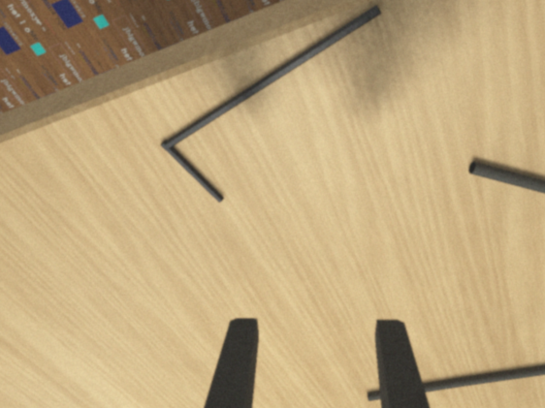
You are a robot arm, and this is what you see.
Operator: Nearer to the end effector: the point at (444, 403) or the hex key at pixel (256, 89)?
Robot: the hex key at pixel (256, 89)
